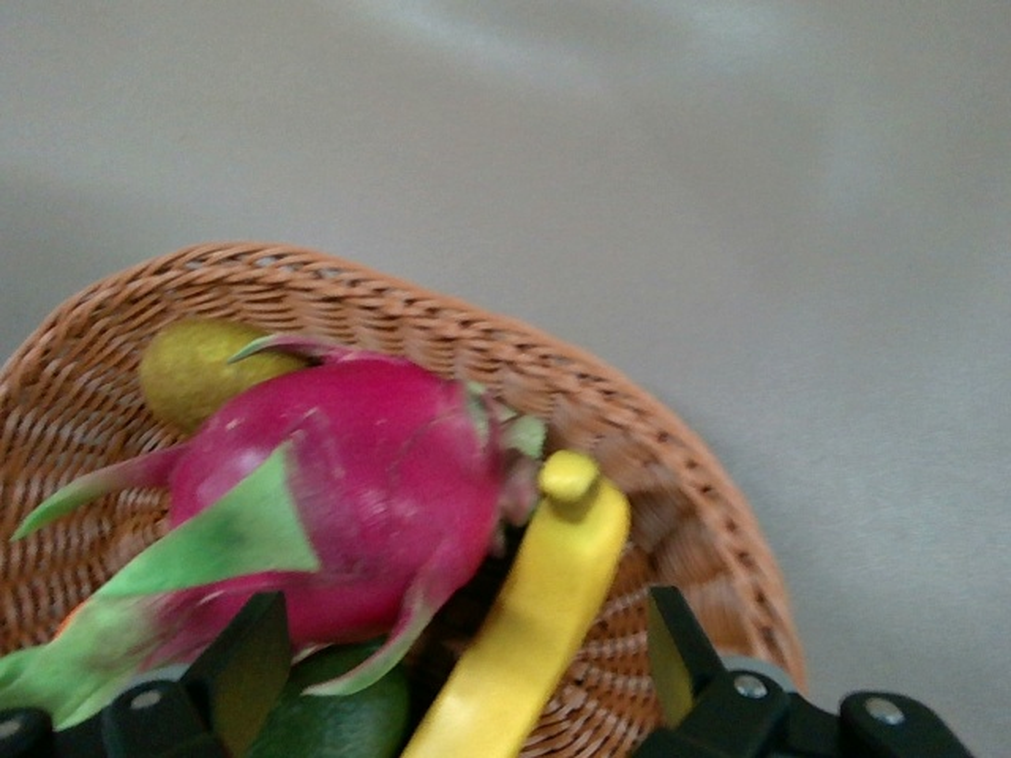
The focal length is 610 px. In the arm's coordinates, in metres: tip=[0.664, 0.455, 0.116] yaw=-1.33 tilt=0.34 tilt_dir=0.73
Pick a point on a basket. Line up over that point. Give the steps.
Basket: pixel (75, 417)
Spot straight below the gripper: (504, 576)
Offset right in the image ≈ -0.195 m
Offset up in the image ≈ 0.066 m
Image right, in the arm's axes = (cos(yaw), sin(yaw)) = (cos(-1.33), sin(-1.33)) = (0.238, -0.971)
Image up, in the arm's axes = (-sin(yaw), cos(yaw)) = (0.971, 0.238)
Move = offset right × image right + offset up × image up = -0.195 × (0.238, -0.971) + 0.066 × (0.971, 0.238) = (0.018, 0.205) m
Target = tip + move = (0.664, 0.455) + (0.018, 0.205) = (0.682, 0.660) m
Distance to move = √(0.018² + 0.205²) = 0.206 m
Lined up before the move (within 0.02 m)? 0.206 ≥ 0.02, so no
